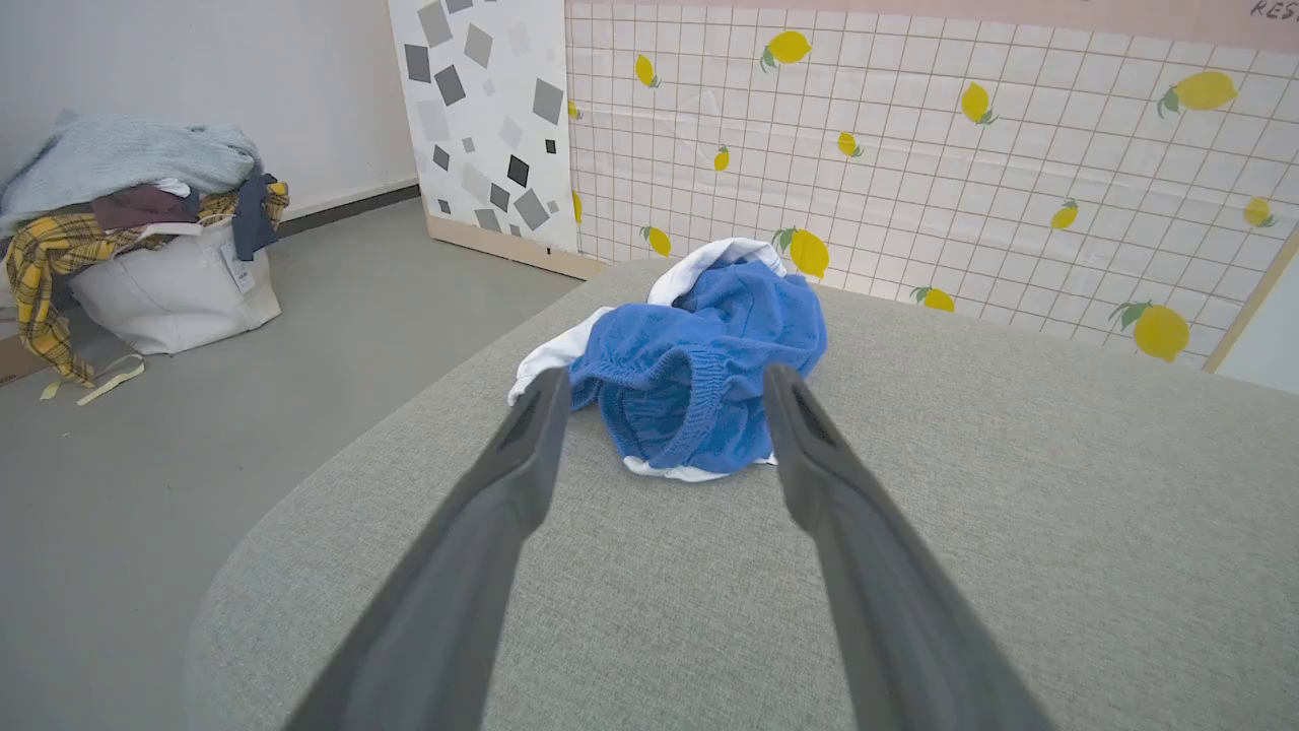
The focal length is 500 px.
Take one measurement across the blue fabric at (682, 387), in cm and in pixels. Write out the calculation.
Actual size ≈ 13.6 cm
Edges: (604, 421), (824, 326)
Apparent size = sqrt((824 - 604)^2 + (421 - 326)^2) = 240 px
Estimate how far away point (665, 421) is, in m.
0.277
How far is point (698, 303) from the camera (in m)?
0.315
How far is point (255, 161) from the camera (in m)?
1.040
